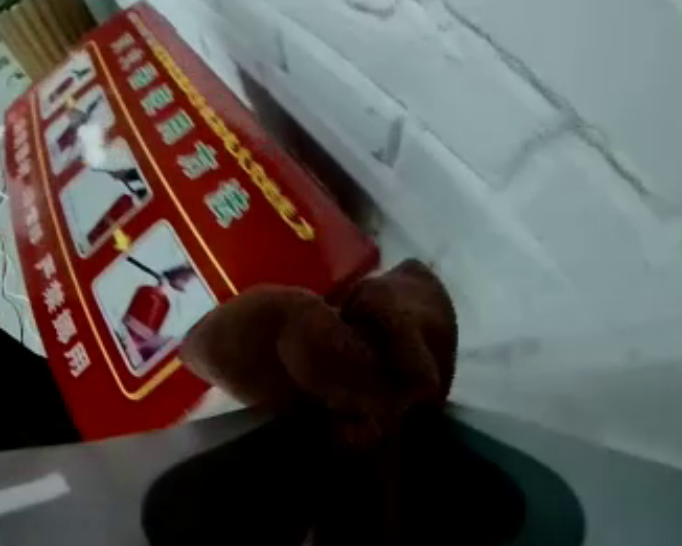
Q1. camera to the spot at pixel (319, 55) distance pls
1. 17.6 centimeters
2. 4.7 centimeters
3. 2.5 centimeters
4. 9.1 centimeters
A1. 1

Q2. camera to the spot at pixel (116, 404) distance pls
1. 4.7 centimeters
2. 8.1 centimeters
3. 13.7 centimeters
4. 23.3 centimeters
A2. 3

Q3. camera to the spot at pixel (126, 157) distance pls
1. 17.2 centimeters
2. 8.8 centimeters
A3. 1

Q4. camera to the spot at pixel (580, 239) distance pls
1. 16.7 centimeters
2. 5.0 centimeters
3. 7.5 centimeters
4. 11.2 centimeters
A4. 4

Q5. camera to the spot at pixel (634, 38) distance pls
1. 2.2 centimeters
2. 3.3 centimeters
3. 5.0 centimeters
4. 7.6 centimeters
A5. 3

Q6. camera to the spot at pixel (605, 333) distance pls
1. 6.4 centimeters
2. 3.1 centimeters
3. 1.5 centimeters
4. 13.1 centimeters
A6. 4

